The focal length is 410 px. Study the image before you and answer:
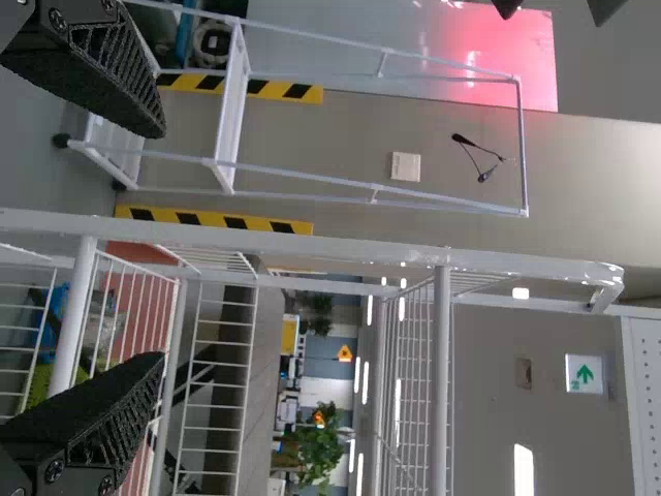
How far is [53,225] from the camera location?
298 mm

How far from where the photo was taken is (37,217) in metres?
0.30

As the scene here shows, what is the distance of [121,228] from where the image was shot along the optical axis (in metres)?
0.30
